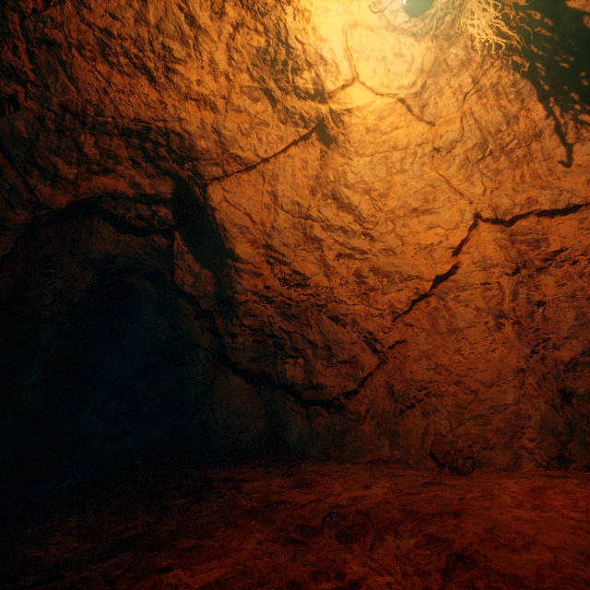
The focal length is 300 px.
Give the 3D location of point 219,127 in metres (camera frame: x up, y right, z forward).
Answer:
(2.19, -0.98, 3.86)

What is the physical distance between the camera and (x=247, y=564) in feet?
4.80

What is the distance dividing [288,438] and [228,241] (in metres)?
2.89

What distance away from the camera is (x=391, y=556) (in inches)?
56.2

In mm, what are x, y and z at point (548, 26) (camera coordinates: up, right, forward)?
(3085, 2916, 3387)

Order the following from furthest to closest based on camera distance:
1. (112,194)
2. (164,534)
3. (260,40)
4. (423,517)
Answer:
(112,194) > (260,40) > (164,534) > (423,517)

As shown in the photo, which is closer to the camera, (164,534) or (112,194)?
(164,534)

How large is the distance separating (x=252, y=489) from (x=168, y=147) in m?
4.00

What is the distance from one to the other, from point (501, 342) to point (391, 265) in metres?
1.60

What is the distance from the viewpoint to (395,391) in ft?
10.7

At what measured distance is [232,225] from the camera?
14.4 ft

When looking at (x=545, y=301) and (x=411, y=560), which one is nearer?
(x=411, y=560)

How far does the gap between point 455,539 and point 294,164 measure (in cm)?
431

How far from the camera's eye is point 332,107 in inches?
146

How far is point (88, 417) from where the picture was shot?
4.39 m

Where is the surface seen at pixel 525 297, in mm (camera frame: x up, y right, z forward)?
(-25, 2526, 3227)

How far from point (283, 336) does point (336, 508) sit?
261cm

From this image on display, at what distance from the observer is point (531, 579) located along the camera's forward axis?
1.10 meters

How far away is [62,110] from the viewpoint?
3.23 meters

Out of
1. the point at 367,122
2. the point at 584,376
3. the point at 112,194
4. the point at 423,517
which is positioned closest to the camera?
the point at 423,517

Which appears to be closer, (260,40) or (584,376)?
(584,376)

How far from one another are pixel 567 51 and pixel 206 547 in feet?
19.1

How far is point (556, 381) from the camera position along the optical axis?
2736 millimetres
